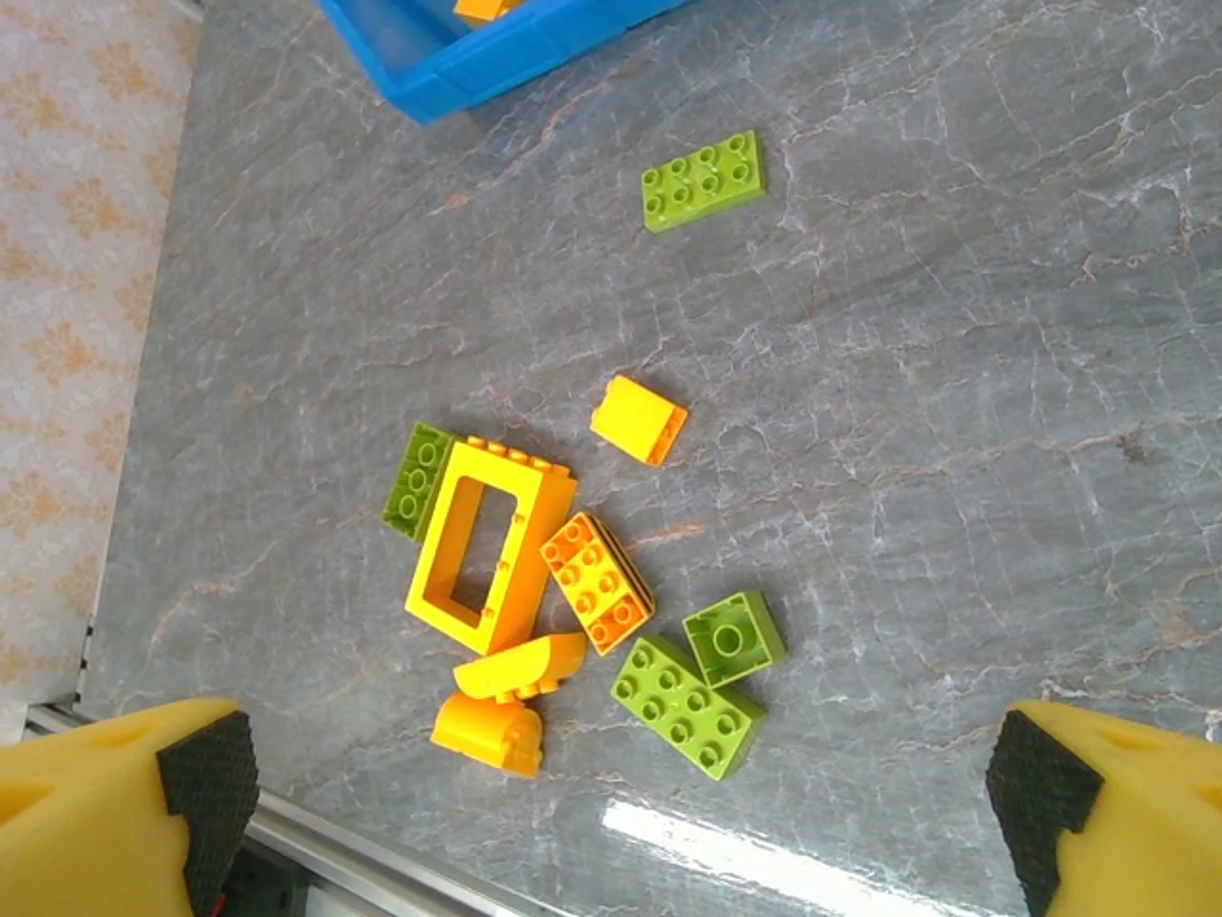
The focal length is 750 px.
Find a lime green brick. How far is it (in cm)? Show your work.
Location: (736, 640)
Edges: (696, 654), (773, 621)
Apparent size = √((773 - 696)² + (654 - 621)²) = 84 px
True size ≈ 3.6 cm
Depth = focal length · true size / apparent size = 750 · 3.6 / 84 = 32.1 cm
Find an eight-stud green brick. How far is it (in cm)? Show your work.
Location: (413, 495)
Edges: (401, 531), (435, 428)
Apparent size = √((435 - 401)² + (531 - 428)²) = 108 px
True size ≈ 6.3 cm
Depth = focal length · true size / apparent size = 750 · 6.3 / 108 = 43.8 cm
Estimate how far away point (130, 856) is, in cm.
7.2
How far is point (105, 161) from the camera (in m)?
0.72
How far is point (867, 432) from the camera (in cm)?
32.2
